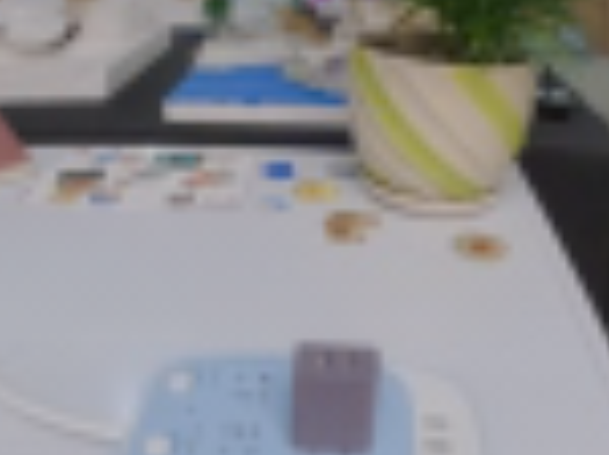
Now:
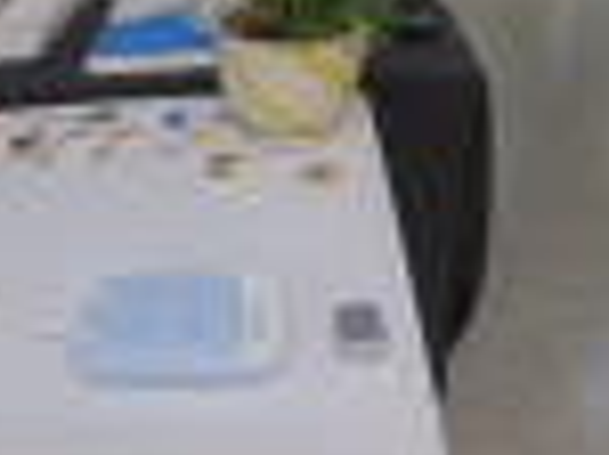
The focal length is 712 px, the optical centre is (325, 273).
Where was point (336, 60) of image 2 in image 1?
[512, 96]
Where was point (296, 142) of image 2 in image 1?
[444, 205]
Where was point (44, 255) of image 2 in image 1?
[91, 318]
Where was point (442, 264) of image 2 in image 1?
hidden
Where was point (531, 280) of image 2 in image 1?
out of view
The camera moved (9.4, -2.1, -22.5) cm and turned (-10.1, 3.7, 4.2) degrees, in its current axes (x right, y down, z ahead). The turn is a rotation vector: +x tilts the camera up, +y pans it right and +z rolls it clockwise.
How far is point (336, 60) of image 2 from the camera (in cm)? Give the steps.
Same point in image 1: (512, 96)
Lens distortion: too large to triangulate
Depth by eye: about 77.8 cm
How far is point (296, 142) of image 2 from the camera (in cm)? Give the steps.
Same point in image 1: (444, 205)
Lens distortion: small
Without the rotation = (444, 205) rotated by (10.1, -3.7, -4.2) degrees = (390, 69)
Shift in x = 390 - 296 = 94 px
Pixels from centre = 390 - 325 = 65 px
Depth = (focal length * move right - pixels from centre * move ahead) / shift = (712 * 9.4 - 65 * (-22.5)) / 94 = (6692.8 - (-1462.5)) / 94 = 8155.3 / 94 = 86.8 cm
